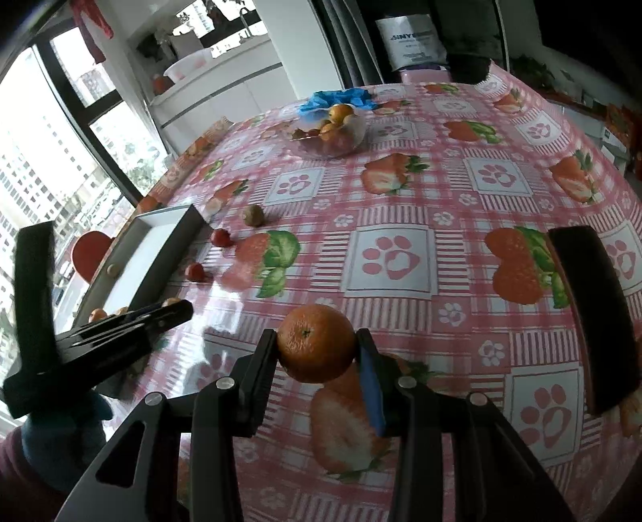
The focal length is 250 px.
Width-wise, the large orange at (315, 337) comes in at 34 millimeters.
